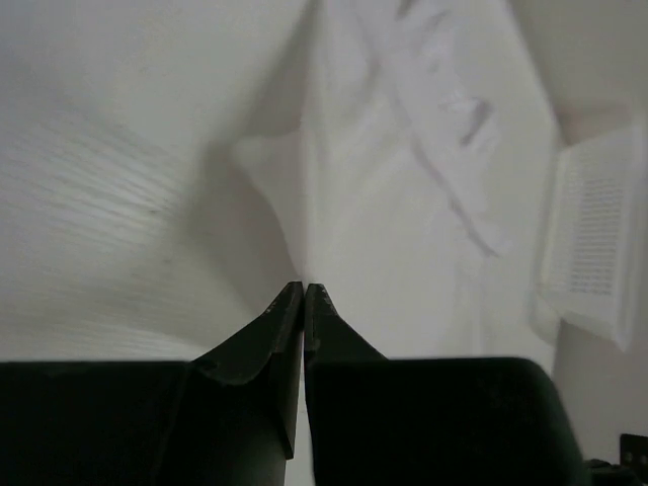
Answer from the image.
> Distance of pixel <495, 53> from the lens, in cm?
In camera coordinates, pixel <495, 53> has a depth of 44.9 cm.
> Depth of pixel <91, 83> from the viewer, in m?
The range from the camera to pixel <91, 83> is 0.160 m.
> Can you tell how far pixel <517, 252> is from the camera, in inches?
The camera is separated from pixel <517, 252> by 21.2 in.
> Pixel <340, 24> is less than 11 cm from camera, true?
No.
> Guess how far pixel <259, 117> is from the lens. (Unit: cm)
The camera is separated from pixel <259, 117> by 22.1 cm.
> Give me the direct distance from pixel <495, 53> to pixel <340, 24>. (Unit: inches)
Straight-line distance, pixel <495, 53> to pixel <340, 24>: 10.9 in.
